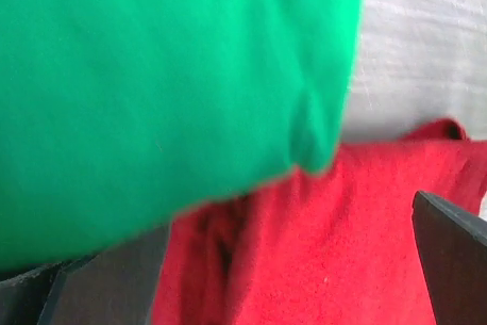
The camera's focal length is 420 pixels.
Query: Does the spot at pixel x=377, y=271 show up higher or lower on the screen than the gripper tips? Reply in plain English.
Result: The spot at pixel x=377, y=271 is lower in the photo.
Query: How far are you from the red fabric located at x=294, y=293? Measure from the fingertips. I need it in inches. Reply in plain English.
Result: Looks like 2.2 inches.
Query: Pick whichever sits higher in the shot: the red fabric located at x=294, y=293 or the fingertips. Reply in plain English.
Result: In the shot, the fingertips appear higher than the red fabric located at x=294, y=293.
